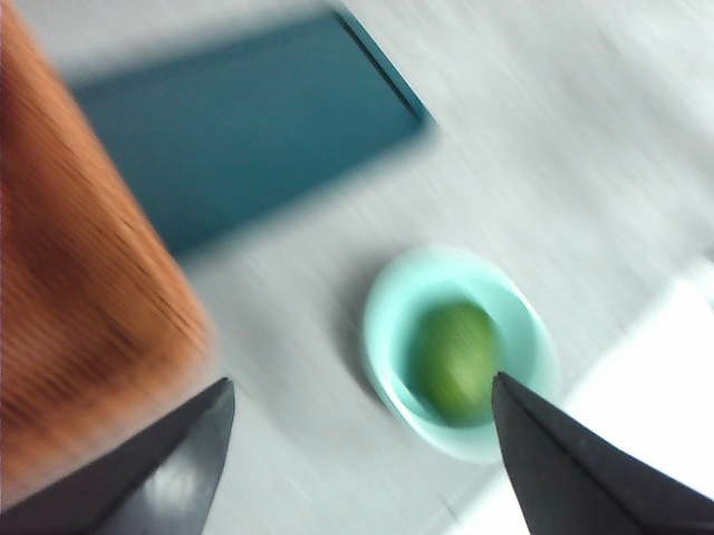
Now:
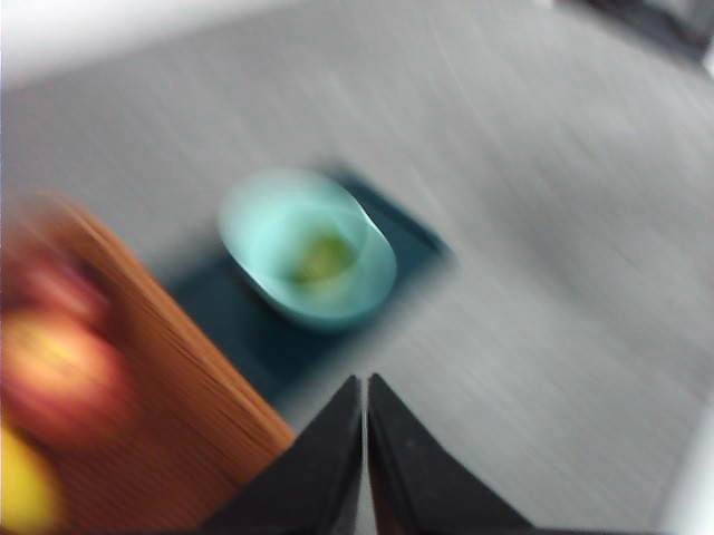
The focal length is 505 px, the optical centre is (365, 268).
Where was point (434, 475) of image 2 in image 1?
on the gripper
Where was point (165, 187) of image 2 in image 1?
out of view
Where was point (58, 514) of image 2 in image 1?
out of view
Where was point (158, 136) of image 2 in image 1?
out of view
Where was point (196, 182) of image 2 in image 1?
out of view
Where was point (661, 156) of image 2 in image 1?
[674, 71]
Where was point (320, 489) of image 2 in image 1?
on the gripper
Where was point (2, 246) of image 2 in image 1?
out of view
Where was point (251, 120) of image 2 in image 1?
out of view
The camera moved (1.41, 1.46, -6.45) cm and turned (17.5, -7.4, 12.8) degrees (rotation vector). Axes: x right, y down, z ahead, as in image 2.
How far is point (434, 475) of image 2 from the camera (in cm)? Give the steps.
In image 1: it moves with the camera, so can't triangulate
Depth ≈ 7.8 cm
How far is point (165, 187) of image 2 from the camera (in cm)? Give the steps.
In image 1: out of view, so can't triangulate
Depth ≈ 53.2 cm
